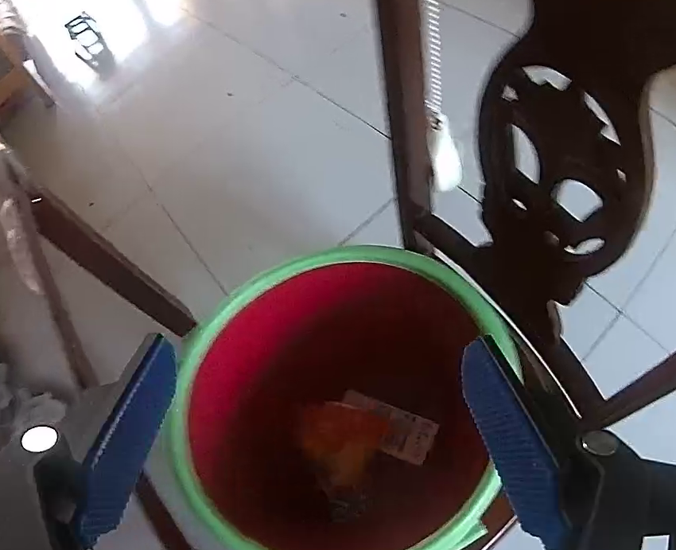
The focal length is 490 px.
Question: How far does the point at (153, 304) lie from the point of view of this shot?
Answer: About 39.9 in

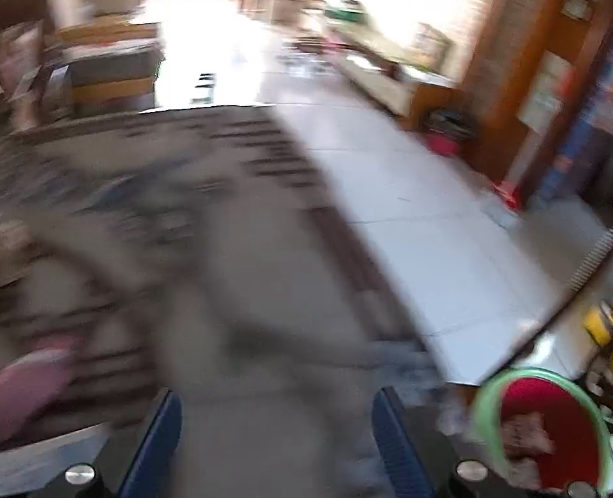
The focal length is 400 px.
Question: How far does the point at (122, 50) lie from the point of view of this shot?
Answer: About 68.9 in

